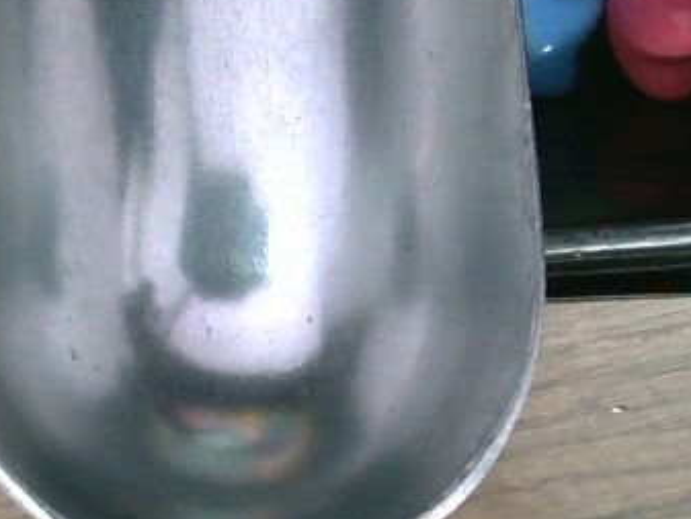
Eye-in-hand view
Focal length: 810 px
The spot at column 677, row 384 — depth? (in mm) Roughly 176 millimetres.
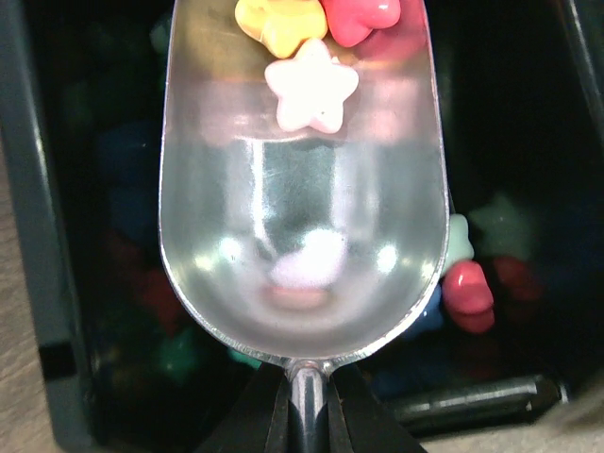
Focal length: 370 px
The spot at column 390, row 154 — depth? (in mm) Roughly 86 millimetres.
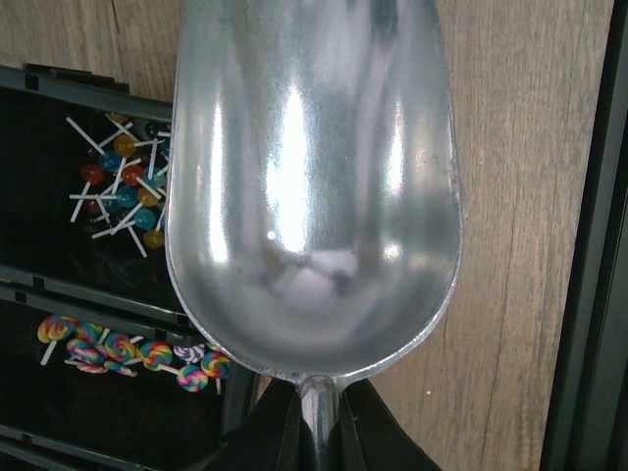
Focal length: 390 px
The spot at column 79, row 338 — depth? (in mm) Roughly 306 millimetres.
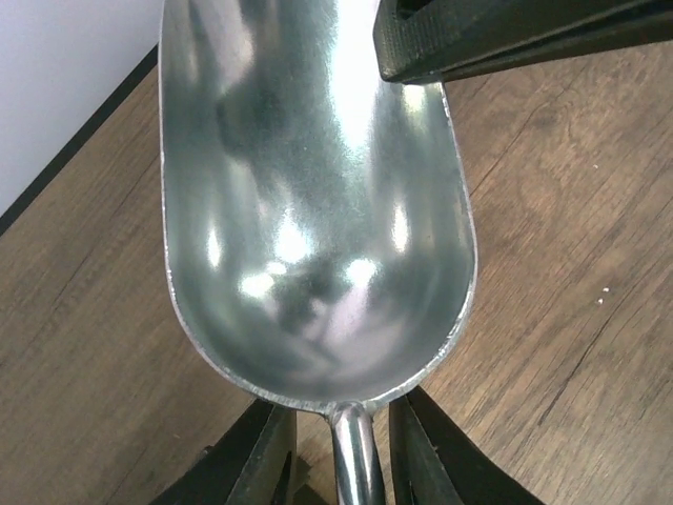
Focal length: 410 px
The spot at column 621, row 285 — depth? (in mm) Roughly 246 millimetres.
